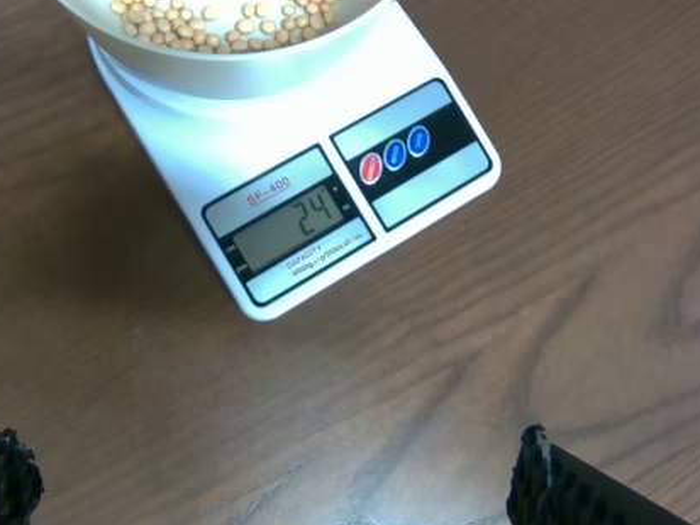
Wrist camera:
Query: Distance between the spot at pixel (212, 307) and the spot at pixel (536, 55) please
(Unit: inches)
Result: Straight line: 9.0 in.
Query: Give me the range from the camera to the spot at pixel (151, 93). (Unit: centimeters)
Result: It's about 25.0 cm away.
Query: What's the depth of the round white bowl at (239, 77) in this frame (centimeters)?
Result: Looks like 20.3 cm.
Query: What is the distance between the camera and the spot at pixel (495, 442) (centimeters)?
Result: 27.2 cm.
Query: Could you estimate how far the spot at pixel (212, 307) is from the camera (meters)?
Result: About 0.264 m.
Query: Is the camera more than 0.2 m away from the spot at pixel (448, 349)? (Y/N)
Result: Y.
